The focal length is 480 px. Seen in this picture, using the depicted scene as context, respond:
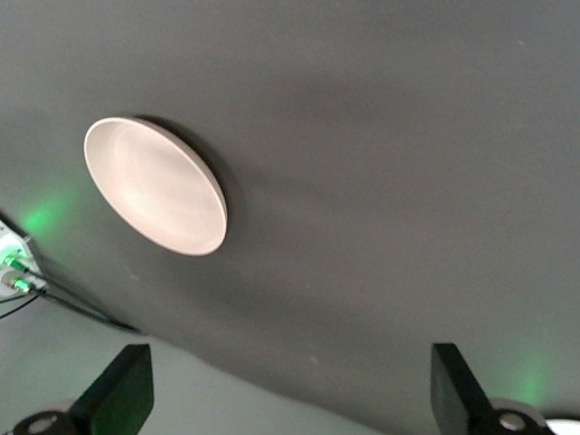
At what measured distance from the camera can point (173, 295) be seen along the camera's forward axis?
2.595 ft

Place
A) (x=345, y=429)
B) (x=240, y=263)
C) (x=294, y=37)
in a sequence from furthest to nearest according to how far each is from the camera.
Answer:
(x=345, y=429) → (x=240, y=263) → (x=294, y=37)

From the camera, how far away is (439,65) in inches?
13.16

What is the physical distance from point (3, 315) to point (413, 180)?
104.4cm

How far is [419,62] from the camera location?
1.111 ft

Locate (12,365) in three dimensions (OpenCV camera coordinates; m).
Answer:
(-0.571, 0.304, 1.020)

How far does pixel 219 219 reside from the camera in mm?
560

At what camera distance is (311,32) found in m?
0.363

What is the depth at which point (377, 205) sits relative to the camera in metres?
0.452

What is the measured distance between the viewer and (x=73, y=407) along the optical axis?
122 millimetres

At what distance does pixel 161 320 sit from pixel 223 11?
0.637 m

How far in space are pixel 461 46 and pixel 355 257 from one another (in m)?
0.261

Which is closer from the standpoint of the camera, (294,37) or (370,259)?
(294,37)

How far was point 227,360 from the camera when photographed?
0.870 m

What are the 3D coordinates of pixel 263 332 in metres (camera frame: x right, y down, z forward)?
(-0.039, 0.173, 0.733)

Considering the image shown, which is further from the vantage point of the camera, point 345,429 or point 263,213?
point 345,429

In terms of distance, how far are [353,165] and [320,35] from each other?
0.404ft

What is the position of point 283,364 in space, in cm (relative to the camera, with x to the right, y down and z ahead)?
(-1.0, 23.4, 77.3)

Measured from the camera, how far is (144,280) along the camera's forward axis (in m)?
0.808

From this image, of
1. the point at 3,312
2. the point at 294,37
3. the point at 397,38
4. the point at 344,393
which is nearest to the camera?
the point at 397,38

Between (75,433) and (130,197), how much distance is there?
21.37 inches

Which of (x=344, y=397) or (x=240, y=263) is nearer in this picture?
(x=240, y=263)

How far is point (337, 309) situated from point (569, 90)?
378 millimetres
